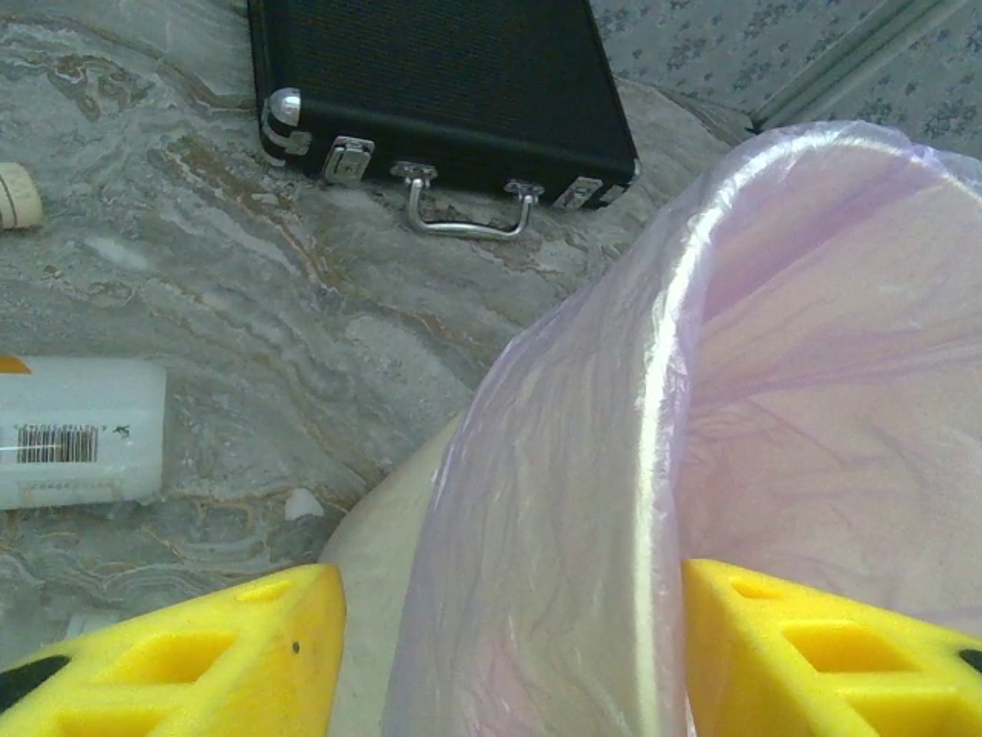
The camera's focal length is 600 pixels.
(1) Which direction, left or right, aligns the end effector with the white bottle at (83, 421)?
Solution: left
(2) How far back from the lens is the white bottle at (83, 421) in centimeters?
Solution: 25 cm
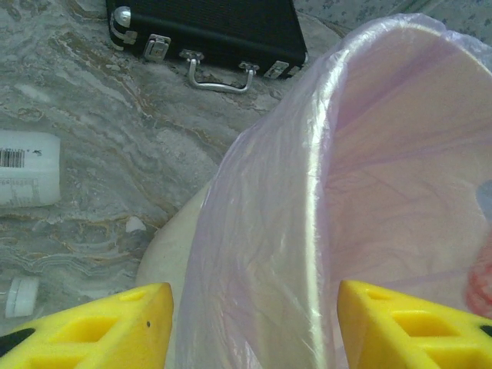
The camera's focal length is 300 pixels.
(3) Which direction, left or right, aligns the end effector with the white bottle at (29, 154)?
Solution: left
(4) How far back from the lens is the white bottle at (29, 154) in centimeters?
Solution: 25 cm
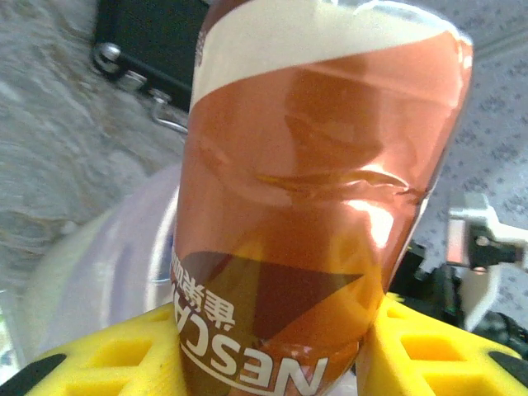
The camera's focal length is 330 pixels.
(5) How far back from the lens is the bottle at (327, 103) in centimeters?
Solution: 5 cm
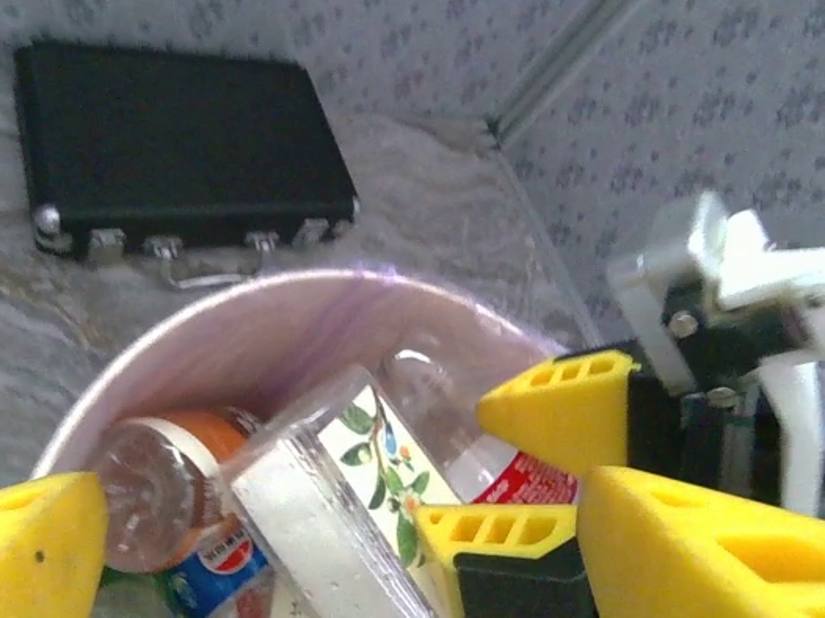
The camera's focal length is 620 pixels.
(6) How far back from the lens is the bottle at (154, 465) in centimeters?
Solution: 23 cm
